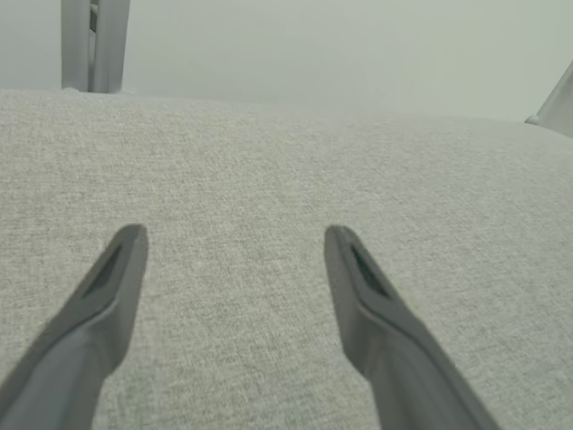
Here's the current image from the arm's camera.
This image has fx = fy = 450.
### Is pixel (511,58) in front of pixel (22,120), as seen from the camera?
no

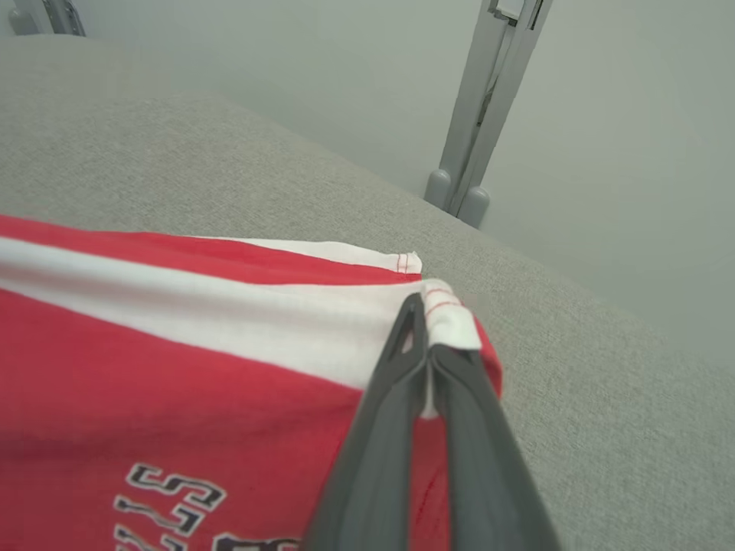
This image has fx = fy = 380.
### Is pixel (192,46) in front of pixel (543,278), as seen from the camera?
no

